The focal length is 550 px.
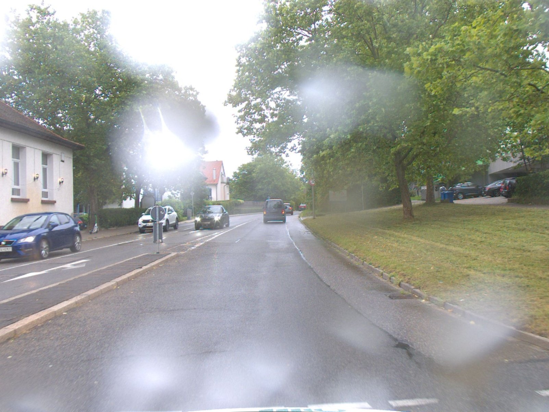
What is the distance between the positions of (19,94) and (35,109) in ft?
3.94

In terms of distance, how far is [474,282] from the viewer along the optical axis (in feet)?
31.1

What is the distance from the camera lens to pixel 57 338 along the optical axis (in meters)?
6.30

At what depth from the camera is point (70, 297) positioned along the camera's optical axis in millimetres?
8399

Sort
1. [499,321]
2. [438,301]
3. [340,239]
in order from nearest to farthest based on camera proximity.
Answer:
1. [499,321]
2. [438,301]
3. [340,239]

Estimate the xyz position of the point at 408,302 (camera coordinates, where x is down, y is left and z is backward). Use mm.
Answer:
(1457, -2125, -8779)

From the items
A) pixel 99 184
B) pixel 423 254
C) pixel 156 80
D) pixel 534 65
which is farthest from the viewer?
pixel 99 184

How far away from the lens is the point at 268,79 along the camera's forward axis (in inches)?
1002

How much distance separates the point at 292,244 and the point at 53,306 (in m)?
14.0

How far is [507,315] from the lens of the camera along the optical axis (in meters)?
7.13

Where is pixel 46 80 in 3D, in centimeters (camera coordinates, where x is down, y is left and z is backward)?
(-708, 1350, -3276)

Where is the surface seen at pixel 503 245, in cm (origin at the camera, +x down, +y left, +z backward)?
(97, -588, -1426)

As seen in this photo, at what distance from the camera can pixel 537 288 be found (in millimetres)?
8550

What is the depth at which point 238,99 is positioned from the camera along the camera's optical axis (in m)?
28.9

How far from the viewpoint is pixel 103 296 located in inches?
355

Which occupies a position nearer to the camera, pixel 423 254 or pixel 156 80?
pixel 423 254

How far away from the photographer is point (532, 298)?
7.67 m

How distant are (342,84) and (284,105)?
713cm

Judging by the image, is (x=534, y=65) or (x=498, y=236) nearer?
(x=534, y=65)

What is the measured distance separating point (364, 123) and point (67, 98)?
67.4 ft

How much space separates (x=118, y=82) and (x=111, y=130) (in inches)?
131

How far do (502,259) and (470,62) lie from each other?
13.1 feet

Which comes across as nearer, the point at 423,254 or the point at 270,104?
the point at 423,254
